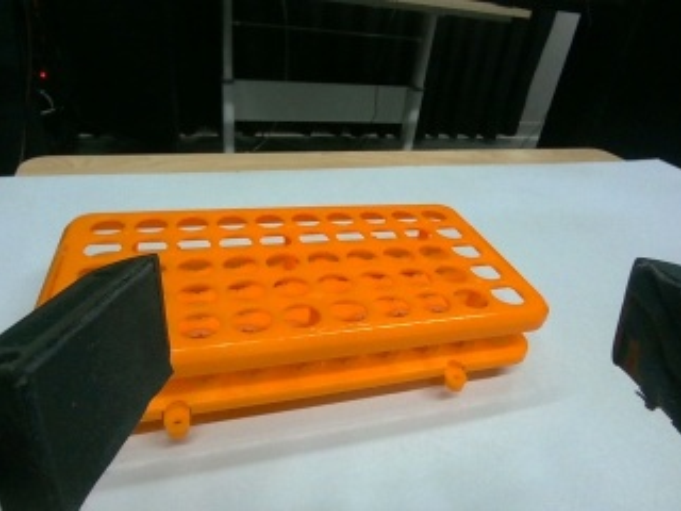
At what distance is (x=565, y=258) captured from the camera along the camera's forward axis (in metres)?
0.386

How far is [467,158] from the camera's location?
2.047 feet

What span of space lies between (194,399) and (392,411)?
96mm

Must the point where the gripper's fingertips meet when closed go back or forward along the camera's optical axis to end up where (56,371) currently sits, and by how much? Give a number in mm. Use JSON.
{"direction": "back", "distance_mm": 53}

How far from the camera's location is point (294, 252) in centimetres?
26.1

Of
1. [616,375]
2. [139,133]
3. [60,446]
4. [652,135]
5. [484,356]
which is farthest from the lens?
[139,133]

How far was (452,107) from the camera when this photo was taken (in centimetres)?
244.4

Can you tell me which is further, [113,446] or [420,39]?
[420,39]

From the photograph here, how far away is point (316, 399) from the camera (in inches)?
9.18

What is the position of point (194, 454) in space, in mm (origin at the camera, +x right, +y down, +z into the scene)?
(-63, 87, 201)

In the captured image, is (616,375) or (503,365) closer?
(503,365)

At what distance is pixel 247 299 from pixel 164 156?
0.346 metres

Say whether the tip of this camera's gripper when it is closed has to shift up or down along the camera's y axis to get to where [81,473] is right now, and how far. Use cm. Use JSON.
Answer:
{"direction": "down", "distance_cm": 2.3}

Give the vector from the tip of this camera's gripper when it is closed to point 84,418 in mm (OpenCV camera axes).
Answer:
(-48, 16, -48)

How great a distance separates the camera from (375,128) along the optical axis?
2.371 meters

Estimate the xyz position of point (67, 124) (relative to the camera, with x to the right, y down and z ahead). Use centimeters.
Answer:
(-100.8, -48.3, 170.9)

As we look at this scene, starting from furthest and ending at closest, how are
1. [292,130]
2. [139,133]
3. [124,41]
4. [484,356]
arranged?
[292,130] > [139,133] > [124,41] > [484,356]

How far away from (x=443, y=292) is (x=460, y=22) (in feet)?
7.625

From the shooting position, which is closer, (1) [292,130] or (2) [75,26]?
(2) [75,26]

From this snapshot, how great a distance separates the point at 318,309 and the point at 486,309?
86 millimetres

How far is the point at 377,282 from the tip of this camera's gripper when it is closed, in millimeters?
137

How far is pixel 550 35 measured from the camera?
7.857 feet

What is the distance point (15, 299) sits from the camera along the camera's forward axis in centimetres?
27.1

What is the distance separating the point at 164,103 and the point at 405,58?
3.679 feet

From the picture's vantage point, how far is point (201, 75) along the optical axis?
2.029 metres

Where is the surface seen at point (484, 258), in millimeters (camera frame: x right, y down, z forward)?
(87, 2, 278)

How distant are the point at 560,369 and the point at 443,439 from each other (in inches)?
3.86
